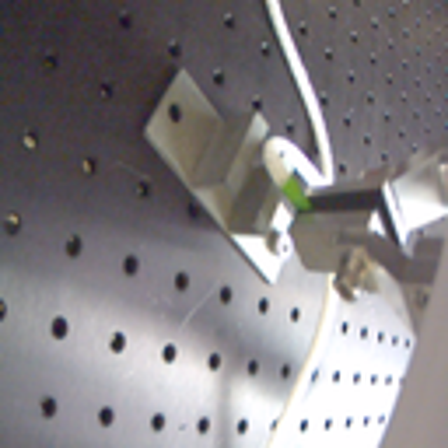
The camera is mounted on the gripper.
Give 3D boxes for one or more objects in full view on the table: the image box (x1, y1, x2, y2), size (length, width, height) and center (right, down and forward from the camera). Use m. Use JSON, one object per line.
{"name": "silver metal bracket", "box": [144, 70, 294, 284], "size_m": [0.086, 0.031, 0.028], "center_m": [0.009, -0.014, 0.159]}

